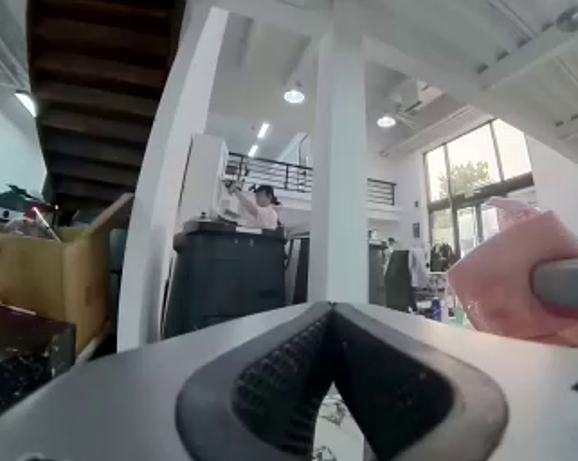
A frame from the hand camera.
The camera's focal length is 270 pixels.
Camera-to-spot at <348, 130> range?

Roughly 4 ft.

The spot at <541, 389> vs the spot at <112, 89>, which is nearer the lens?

The spot at <541, 389>.

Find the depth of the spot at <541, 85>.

Roughly 6 ft.

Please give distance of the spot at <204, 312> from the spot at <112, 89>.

Roughly 6 ft.

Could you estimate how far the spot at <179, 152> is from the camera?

Roughly 5 ft.

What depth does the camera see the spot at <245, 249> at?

Roughly 4 ft.

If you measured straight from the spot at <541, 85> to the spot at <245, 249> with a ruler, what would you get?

Roughly 10 ft.

